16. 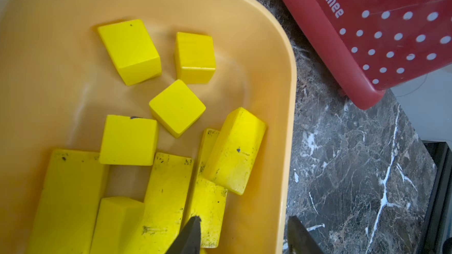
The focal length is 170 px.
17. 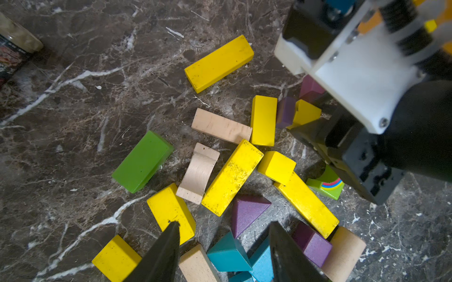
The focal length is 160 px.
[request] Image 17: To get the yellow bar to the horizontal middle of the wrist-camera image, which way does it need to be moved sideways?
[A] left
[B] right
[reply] [A] left
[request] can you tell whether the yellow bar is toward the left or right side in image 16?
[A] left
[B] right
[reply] [A] left
